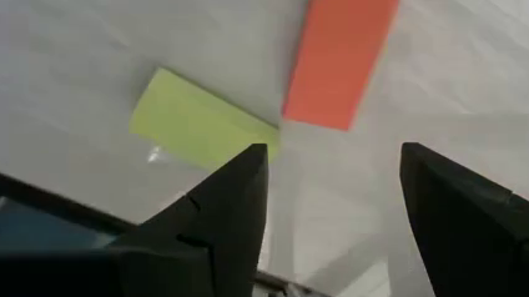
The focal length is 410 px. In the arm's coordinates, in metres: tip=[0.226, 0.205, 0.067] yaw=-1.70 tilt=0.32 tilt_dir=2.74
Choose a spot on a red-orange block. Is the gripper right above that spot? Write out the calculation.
Red-orange block: at (339, 46)
Going straight down, the gripper lands at: (347, 53)
Gap right in the image ≈ -0.002 m
Gap up in the image ≈ 0.003 m
Image right, in the arm's axes = (cos(yaw), sin(yaw)) = (cos(-1.70), sin(-1.70)) = (-0.129, -0.992)
Image up, in the arm's axes = (-sin(yaw), cos(yaw)) = (0.992, -0.129)
Move = gap right × image right + gap up × image up = -0.002 × (-0.129, -0.992) + 0.003 × (0.992, -0.129) = (0.003, 0.002) m
Goal = tip + move = (0.226, 0.205) + (0.003, 0.002) = (0.229, 0.207) m
Distance to move = √(0.003² + 0.002²) = 0.004 m
Lined up (within 0.02 m)? 0.004 < 0.02, so yes
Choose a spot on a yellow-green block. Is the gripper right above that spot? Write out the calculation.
Yellow-green block: at (198, 119)
Going straight down, the gripper lands at: (347, 53)
Gap right in the image ≈ -0.061 m
Gap up in the image ≈ -0.034 m
Image right, in the arm's axes = (cos(yaw), sin(yaw)) = (cos(-1.70), sin(-1.70)) = (-0.129, -0.992)
Image up, in the arm's axes = (-sin(yaw), cos(yaw)) = (0.992, -0.129)
Move = gap right × image right + gap up × image up = -0.061 × (-0.129, -0.992) + (-0.034) × (0.992, -0.129) = (-0.026, 0.065) m
Goal = tip + move = (0.226, 0.205) + (-0.026, 0.065) = (0.200, 0.270) m
Distance to move = √((-0.026)² + 0.065²) = 0.070 m
Lined up (within 0.02 m)? 0.070 ≥ 0.02, so no
